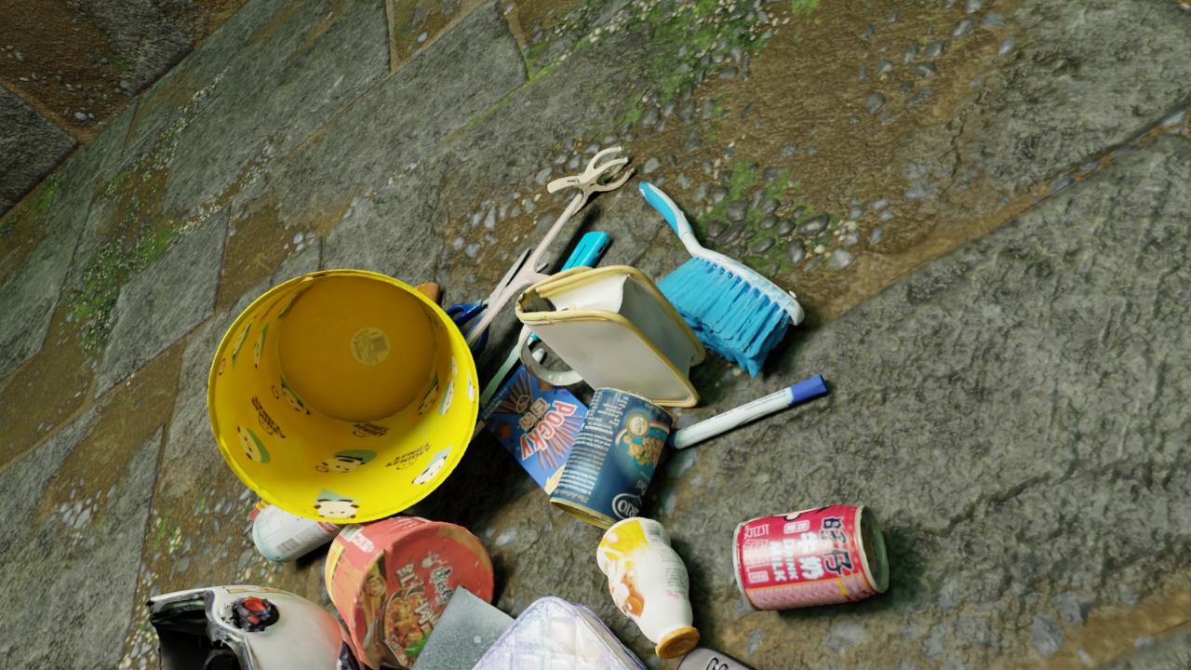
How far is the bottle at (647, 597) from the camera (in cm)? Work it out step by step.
Edges: (618, 522), (685, 654)
Physical span ≈ 11.6 cm
Apparent span = √((685 - 618)² + (654 - 522)²) = 148 px
Focal length ≈ 850 px
Depth = focal length × physical span / apparent span = 850 × 11.6 / 148 = 66.6 cm
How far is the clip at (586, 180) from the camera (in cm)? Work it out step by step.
Edges: (549, 192), (621, 147)
Physical span ≈ 10.1 cm
Apparent span = √((621 - 549)² + (192 - 147)²) = 85 px
Depth = focal length × physical span / apparent span = 850 × 10.1 / 85 = 101.0 cm
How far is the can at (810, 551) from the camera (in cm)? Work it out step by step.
Edges: (734, 571), (886, 547)
Physical span ≈ 10.9 cm
Apparent span = √((886 - 734)² + (571 - 547)²) = 154 px
Depth = focal length × physical span / apparent span = 850 × 10.9 / 154 = 60.2 cm
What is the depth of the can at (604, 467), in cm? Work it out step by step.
Edges: (640, 396), (586, 522)
Physical span ≈ 12.0 cm
Apparent span = √((640 - 586)² + (522 - 396)²) = 137 px
Depth = focal length × physical span / apparent span = 850 × 12.0 / 137 = 74.5 cm
